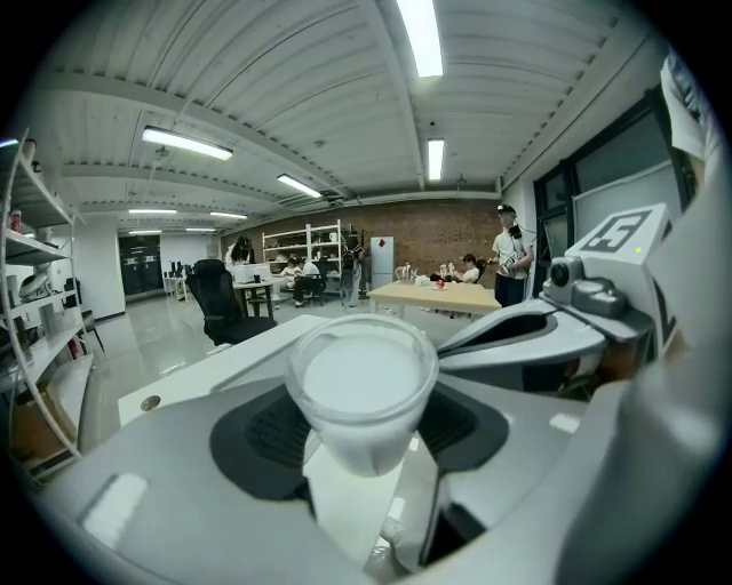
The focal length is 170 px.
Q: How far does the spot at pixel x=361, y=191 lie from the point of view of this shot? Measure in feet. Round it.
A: 13 feet
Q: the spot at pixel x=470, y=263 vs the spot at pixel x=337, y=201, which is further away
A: the spot at pixel x=337, y=201
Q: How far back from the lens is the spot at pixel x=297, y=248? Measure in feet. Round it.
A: 15 feet
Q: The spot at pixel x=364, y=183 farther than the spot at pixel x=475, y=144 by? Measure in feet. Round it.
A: 6 feet
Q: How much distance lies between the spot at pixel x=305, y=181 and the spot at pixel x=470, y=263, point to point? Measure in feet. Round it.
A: 12 feet
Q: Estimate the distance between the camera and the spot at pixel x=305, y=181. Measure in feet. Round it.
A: 10 feet
